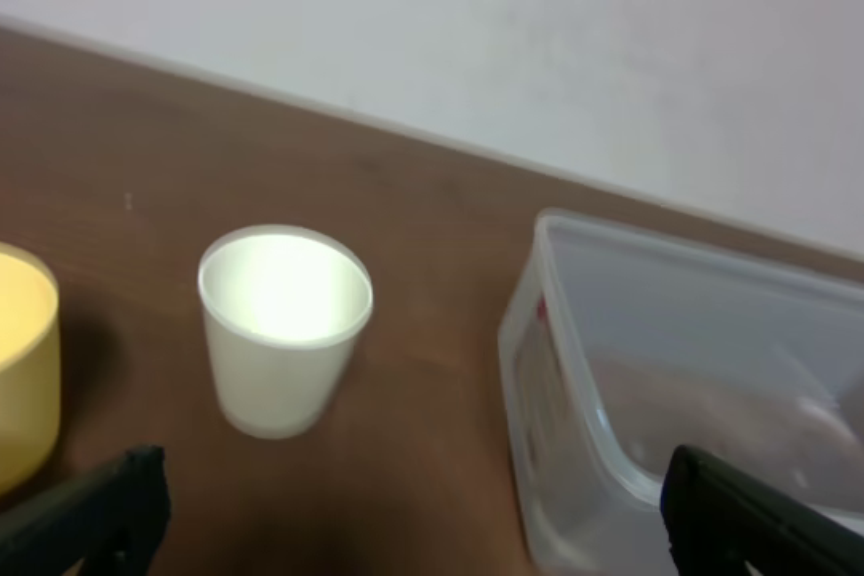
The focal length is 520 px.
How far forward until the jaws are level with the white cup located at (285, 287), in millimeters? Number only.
175
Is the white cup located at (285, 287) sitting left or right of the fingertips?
left
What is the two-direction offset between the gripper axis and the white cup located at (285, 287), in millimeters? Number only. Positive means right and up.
[-64, -47]
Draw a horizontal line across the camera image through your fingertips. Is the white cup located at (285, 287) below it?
no
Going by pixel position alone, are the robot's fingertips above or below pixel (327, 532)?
above
